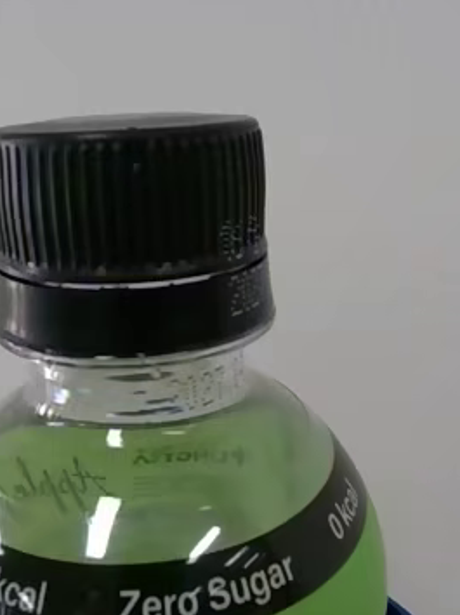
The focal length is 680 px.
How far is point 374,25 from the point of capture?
0.838 feet

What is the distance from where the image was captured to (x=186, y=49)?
0.877 feet

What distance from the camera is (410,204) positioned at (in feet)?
0.871

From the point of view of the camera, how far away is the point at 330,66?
261mm

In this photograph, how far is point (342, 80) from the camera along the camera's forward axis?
0.261 metres

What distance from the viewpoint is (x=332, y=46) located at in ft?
0.852

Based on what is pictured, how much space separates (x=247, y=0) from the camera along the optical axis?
0.261 meters
